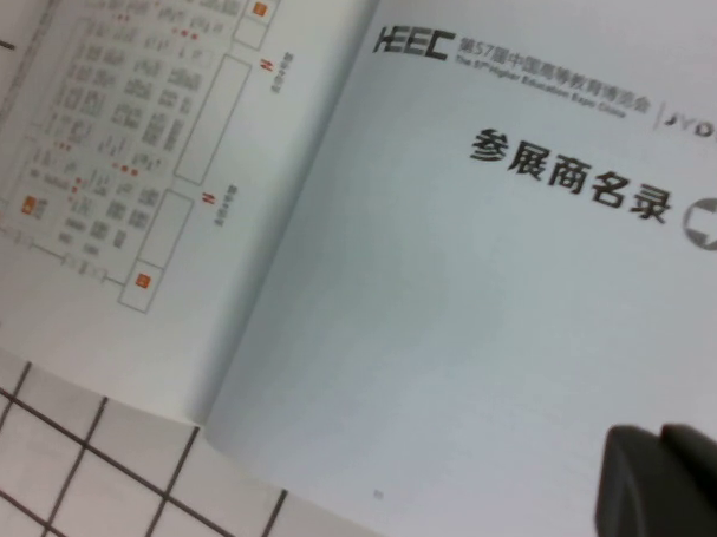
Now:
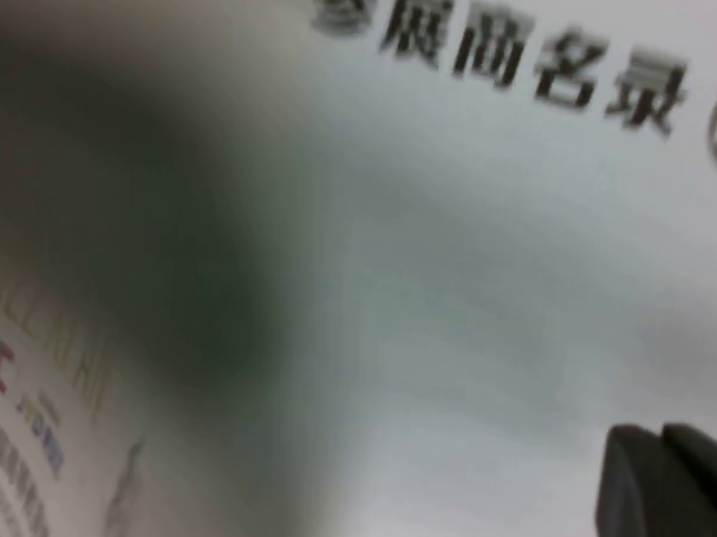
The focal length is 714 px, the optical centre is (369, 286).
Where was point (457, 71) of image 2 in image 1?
[551, 183]
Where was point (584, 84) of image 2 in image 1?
[618, 196]
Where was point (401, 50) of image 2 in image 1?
[520, 170]
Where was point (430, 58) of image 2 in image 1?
[536, 175]
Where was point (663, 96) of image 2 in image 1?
[659, 205]
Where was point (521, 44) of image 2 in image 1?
[585, 174]
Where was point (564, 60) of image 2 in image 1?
[607, 183]
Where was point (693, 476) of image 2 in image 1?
on the gripper
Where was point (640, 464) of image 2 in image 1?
on the gripper
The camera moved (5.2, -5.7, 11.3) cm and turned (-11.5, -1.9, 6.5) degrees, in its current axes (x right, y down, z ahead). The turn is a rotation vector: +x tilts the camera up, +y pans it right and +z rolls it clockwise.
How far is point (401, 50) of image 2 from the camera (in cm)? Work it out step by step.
Same point in image 1: (520, 170)
Lens distortion: small
Corrected for the turn = (520, 170) rotated by (11.5, 1.9, -6.5) degrees = (531, -5)
Parallax in x = 531 − 401 = 130 px
Pixels from centre = 531 − 369 = 162 px
Depth = (focal length × move right − pixels from centre × move ahead) ÷ parallax = (714 × 5.2 − 162 × 11.3) ÷ 130 = (3712.8 − 1830.6) ÷ 130 = 1882.2 ÷ 130 = 14.5 cm
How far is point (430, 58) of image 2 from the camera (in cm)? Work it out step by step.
Same point in image 1: (536, 175)
Lens distortion: small
Corrected for the turn = (536, 175) rotated by (11.5, 1.9, -6.5) degrees = (548, -1)
Parallax in x = 548 − 430 = 118 px
Pixels from centre = 548 − 369 = 179 px
Depth = (focal length × move right − pixels from centre × move ahead) ÷ parallax = (714 × 5.2 − 179 × 11.3) ÷ 118 = (3712.8 − 2022.7) ÷ 118 = 1690.1 ÷ 118 = 14.3 cm
